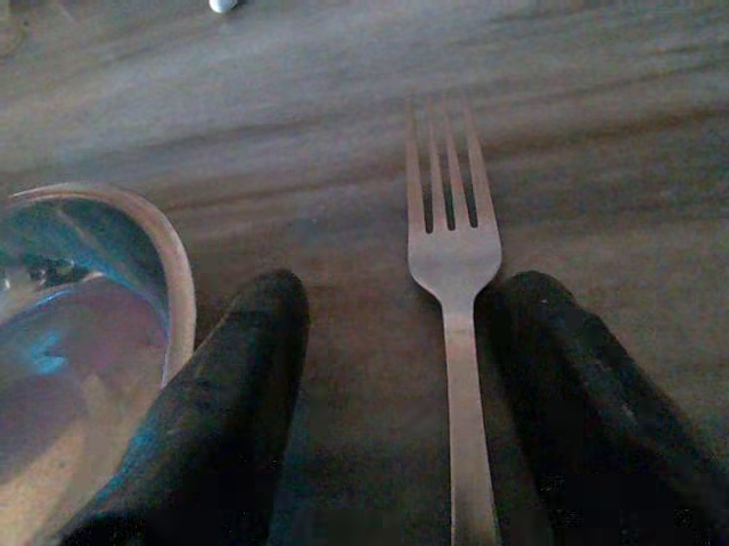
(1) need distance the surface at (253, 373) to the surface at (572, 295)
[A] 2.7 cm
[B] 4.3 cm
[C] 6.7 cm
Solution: C
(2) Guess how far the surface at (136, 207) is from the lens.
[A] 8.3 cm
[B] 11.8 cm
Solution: B
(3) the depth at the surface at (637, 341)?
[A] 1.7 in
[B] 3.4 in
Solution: B
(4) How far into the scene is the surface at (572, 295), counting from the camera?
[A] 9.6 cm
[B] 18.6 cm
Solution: A
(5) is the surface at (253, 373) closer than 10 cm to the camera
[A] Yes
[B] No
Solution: A
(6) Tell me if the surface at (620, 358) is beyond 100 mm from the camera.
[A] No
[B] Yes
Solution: A
